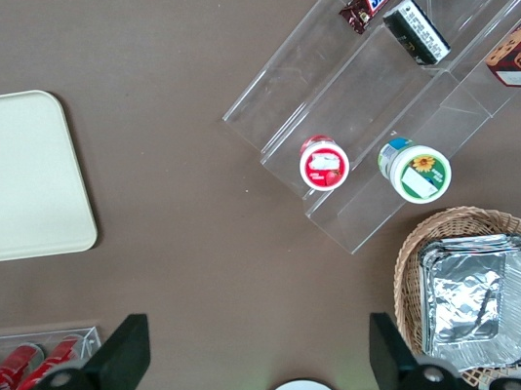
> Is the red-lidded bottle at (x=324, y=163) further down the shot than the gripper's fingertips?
No.
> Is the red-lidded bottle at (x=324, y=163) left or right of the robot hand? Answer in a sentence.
To reach the red-lidded bottle at (x=324, y=163), the hand has to go right.
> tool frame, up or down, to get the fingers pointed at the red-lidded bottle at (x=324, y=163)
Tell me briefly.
It's up.
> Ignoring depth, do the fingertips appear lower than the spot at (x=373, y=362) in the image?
No.
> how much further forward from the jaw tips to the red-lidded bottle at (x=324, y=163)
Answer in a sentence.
Projected onto the approach axis, the distance from the fingertips to the red-lidded bottle at (x=324, y=163) comes to 26.9 centimeters.
